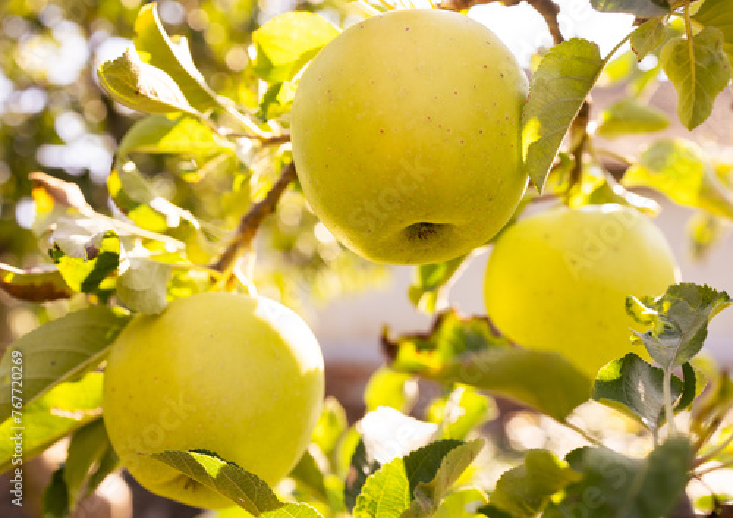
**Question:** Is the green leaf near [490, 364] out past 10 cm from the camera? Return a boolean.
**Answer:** true

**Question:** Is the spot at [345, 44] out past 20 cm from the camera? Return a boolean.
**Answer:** true

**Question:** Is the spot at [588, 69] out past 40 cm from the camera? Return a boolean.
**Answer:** false

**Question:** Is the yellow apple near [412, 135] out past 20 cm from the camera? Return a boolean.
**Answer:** true

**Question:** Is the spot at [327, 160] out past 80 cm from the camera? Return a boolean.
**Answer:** false

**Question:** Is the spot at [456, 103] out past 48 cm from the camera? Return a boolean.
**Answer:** false

